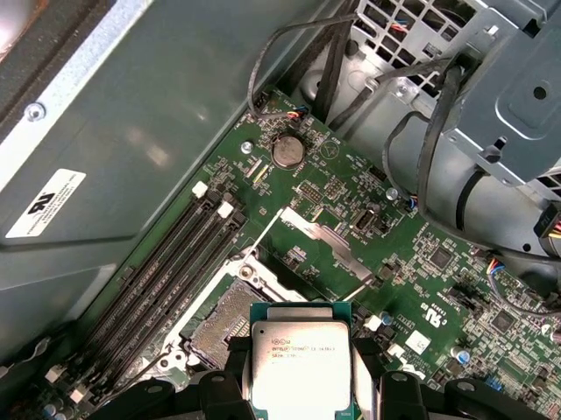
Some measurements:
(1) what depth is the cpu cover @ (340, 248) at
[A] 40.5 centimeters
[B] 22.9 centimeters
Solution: B
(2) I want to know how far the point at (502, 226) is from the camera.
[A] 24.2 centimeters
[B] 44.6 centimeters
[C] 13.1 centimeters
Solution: A
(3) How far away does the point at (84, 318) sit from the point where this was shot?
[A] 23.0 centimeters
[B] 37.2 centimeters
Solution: A
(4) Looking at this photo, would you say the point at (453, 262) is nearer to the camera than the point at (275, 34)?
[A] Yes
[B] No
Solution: B
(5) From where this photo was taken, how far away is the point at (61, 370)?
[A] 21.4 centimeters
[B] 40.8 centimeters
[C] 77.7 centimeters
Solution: A
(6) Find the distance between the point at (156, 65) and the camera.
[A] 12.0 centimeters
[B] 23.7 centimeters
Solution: A
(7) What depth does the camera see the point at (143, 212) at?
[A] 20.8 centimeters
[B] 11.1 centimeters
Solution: A
